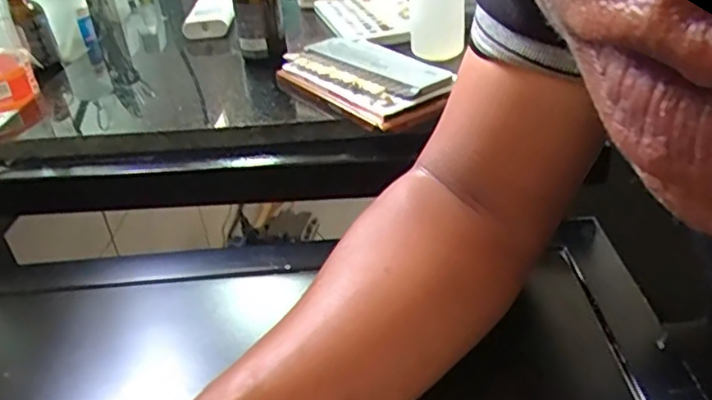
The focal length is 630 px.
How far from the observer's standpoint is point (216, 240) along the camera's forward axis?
1.34 m

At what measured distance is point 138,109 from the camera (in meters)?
0.81

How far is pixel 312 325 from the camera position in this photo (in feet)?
1.00

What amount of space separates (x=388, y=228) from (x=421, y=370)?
0.08 m

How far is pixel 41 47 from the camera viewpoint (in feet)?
2.09

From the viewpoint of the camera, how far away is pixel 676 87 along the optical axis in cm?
8.0

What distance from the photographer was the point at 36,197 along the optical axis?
18.53 inches

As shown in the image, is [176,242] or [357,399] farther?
[176,242]

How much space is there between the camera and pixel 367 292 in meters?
0.31

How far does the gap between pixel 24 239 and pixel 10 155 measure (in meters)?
0.37

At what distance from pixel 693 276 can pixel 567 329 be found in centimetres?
9.4

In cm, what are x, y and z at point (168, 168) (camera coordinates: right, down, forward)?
(-14.0, -2.4, 46.9)

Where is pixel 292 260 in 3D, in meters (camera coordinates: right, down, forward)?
(-0.045, 0.042, 0.439)

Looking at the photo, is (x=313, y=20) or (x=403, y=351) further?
(x=313, y=20)

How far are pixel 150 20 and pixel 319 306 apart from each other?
27.05 inches

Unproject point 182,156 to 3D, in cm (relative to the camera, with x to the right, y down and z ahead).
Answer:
(-13.2, -3.3, 47.8)

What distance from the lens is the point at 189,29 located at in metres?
0.65

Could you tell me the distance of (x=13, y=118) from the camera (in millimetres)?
538

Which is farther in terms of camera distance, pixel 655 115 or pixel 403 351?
pixel 403 351

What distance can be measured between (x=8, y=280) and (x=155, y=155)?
0.13m

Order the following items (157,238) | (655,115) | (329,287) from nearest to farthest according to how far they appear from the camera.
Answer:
(655,115) → (329,287) → (157,238)

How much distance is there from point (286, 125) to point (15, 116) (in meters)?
0.25

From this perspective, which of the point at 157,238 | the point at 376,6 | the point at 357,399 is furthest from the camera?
the point at 157,238
